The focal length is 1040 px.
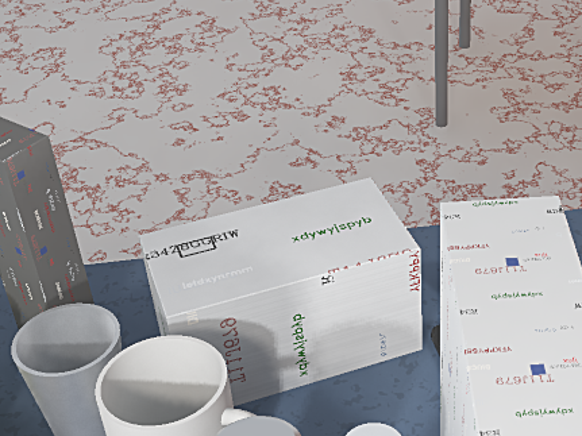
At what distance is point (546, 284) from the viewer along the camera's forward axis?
0.433 meters

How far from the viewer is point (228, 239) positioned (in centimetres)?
75.2

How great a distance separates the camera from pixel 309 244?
0.738 meters

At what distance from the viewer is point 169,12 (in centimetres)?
290.0

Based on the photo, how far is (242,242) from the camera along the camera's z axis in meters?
0.748

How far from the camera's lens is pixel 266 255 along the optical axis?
73.3cm
